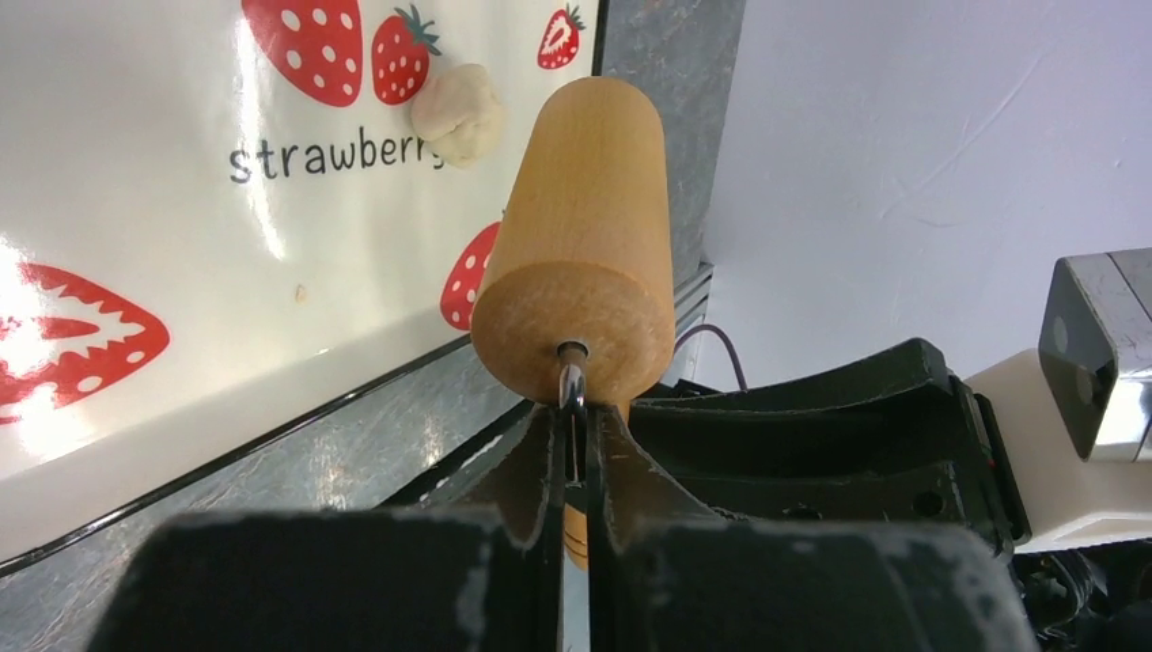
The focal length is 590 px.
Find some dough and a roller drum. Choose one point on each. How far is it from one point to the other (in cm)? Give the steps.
Dough: pixel (457, 114), depth ≈ 24.8 cm
Roller drum: pixel (584, 245), depth ≈ 12.1 cm
Offset across the image ≈ 9.1 cm
Depth offset = 24.8 - 12.1 = 12.7 cm
Straight-line distance = √(offset across the image² + depth offset²) = √(9.1² + 12.7²) = 15.6 cm
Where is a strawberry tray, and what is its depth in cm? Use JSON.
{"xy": [163, 272], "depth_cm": 19.0}
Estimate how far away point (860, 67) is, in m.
0.611
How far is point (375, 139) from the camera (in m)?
0.248
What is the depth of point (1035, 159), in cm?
56.7
